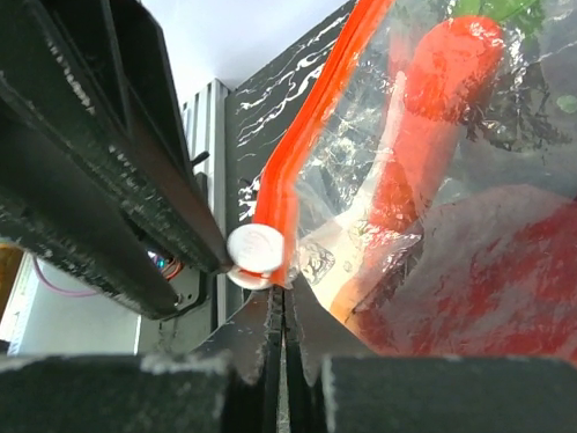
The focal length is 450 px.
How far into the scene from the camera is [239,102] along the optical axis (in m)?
0.657

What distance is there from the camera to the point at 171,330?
19.88 inches

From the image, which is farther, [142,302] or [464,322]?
[464,322]

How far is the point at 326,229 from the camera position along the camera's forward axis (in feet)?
0.541

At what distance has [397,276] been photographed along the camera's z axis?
0.159 m

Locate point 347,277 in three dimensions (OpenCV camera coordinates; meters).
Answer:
(0.020, 0.021, 0.157)

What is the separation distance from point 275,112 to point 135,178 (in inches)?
19.83

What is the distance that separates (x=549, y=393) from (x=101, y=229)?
0.095m

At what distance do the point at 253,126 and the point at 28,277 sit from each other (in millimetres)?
596

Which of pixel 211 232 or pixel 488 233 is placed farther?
pixel 488 233

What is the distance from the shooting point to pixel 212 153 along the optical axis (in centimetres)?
62.9

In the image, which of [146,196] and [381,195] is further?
[381,195]

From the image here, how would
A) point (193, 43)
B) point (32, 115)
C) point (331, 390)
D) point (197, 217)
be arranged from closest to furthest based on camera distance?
point (331, 390)
point (32, 115)
point (197, 217)
point (193, 43)

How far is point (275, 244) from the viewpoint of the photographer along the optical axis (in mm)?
121

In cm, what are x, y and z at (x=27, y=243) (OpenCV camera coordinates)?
(-5.7, 0.6, 9.8)

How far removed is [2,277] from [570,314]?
4.890 feet

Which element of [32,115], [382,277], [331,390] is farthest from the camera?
[382,277]

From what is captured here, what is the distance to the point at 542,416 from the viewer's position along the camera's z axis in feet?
0.102

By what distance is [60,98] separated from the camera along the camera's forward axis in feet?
0.280

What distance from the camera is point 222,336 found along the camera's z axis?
0.087 m

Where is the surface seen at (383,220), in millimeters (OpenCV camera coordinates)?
(34, 1, 163)

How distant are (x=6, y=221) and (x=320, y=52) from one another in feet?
1.764

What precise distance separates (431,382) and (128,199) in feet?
0.260
